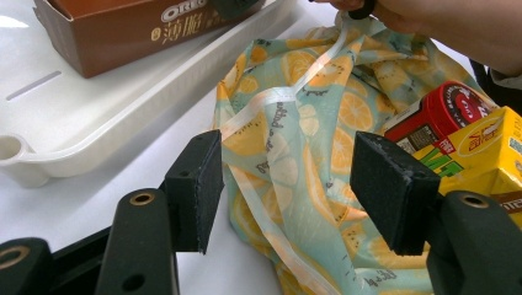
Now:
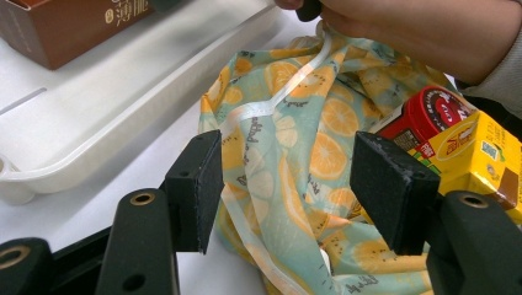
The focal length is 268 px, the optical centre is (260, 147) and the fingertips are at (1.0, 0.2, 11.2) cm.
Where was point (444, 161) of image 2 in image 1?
[466, 157]
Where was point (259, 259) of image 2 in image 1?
[279, 249]
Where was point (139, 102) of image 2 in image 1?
[155, 88]
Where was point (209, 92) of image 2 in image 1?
[226, 80]
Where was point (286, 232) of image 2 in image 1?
[309, 221]
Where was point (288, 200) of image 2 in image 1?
[313, 189]
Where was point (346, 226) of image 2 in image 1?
[365, 220]
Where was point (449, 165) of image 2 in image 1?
[473, 161]
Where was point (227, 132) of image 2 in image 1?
[247, 118]
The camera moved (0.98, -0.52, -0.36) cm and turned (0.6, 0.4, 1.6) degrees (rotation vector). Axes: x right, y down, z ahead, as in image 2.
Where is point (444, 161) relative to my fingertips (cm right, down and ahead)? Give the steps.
Match in image 1: (466, 157)
Lens distortion: small
Without the rotation = (466, 157) rotated by (-0.6, -0.4, -1.6) degrees = (463, 154)
Parallax in x = 463 − 444 = 19 px
Pixels from centre = 463 − 260 = 203 px
Depth = (focal length × move right − pixels from centre × move ahead) / parallax = (268 × 0.98 − 203 × (-0.36)) / 19 = (262.64 − (-73.08)) / 19 = 335.72 / 19 = 17.7 cm
Right of the camera = (x − centre x) × depth / focal length = (444 − 260) × 17.7 / 268 = 12.2 cm
Down from the camera = (y − centre y) × depth / focal length = (161 − 147) × 17.7 / 268 = 0.9 cm
From the fingertips = (right, down, depth) − fingertips = (12.2, 0.9, 17.7) − (1.0, 0.2, 11.2) = (11.2, 0.7, 6.5) cm
Is that point where the fingertips would close? no
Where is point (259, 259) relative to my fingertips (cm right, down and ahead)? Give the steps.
Match in image 1: (279, 249)
Lens distortion: small
Without the rotation = (279, 249) rotated by (-0.6, -0.4, -1.6) degrees = (280, 252)
Parallax in x = 280 − 259 = 21 px
Pixels from centre = 280 − 260 = 20 px
Depth = (focal length × move right − pixels from centre × move ahead) / parallax = (268 × 0.98 − 20 × (-0.36)) / 21 = (262.64 − (-7.2)) / 21 = 269.84 / 21 = 12.8 cm
Right of the camera = (x − centre x) × depth / focal length = (259 − 260) × 12.8 / 268 = 0.0 cm
Down from the camera = (y − centre y) × depth / focal length = (259 − 147) × 12.8 / 268 = 5.3 cm
From the fingertips = (right, down, depth) − fingertips = (0.0, 5.3, 12.8) − (1.0, 0.2, 11.2) = (-1.0, 5.1, 1.6) cm
Is that point where the fingertips would close? no
